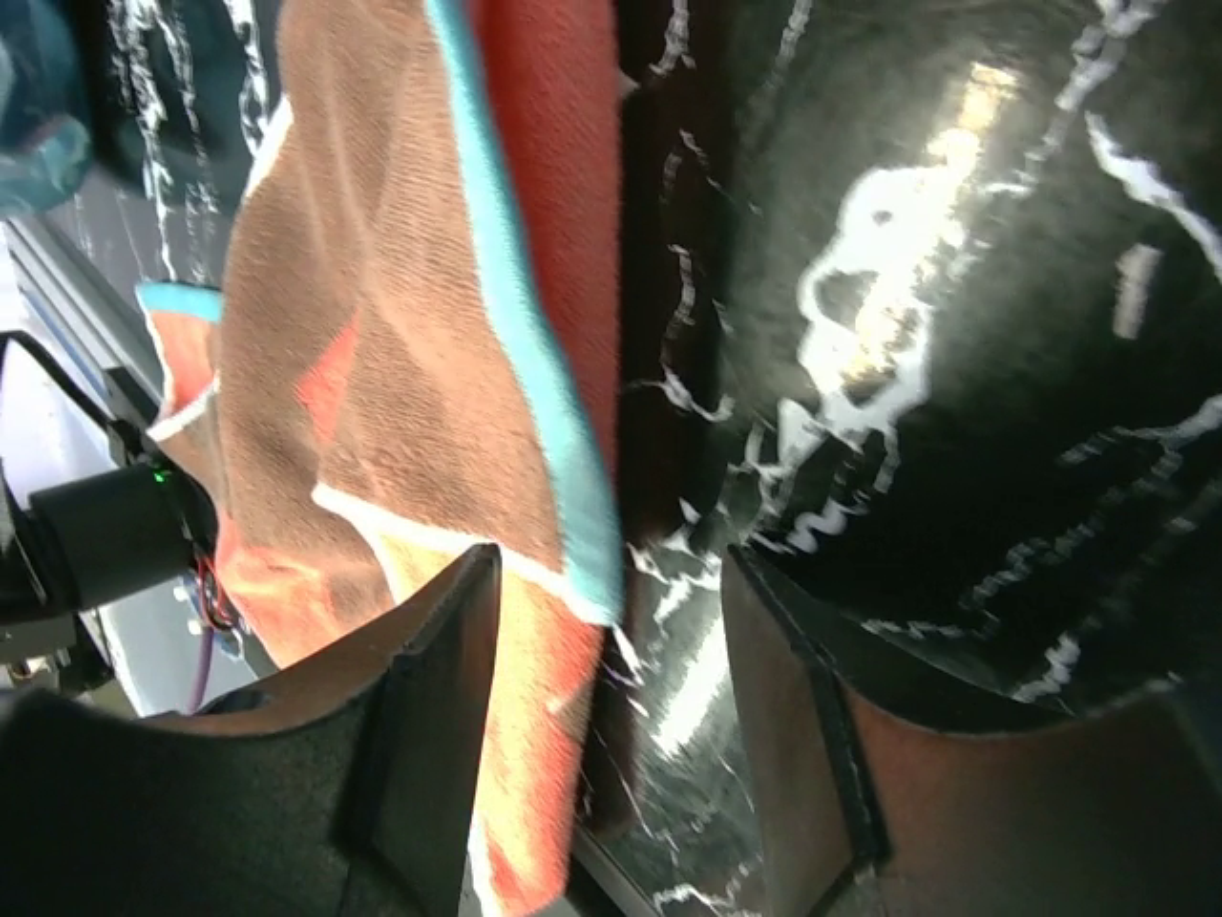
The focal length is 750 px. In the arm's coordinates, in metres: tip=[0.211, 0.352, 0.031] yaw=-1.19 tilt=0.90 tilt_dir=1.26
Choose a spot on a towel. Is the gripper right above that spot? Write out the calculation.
Towel: at (388, 400)
Spot straight below the gripper: (632, 553)
Offset right in the picture: about -0.071 m
Offset up in the picture: about 0.023 m
Picture right, in the arm's axes = (cos(yaw), sin(yaw)) = (cos(-1.19), sin(-1.19)) = (0.372, -0.928)
Picture up, in the arm's axes = (-sin(yaw), cos(yaw)) = (0.928, 0.372)
Move = offset right * picture right + offset up * picture up = -0.071 * (0.372, -0.928) + 0.023 * (0.928, 0.372) = (-0.005, 0.074) m
Goal = tip + move = (0.211, 0.352) + (-0.005, 0.074) = (0.206, 0.426) m
Distance to move = sqrt((-0.005)^2 + 0.074^2) = 0.074 m
Lined up (within 0.02 m)? 0.074 >= 0.02, so no
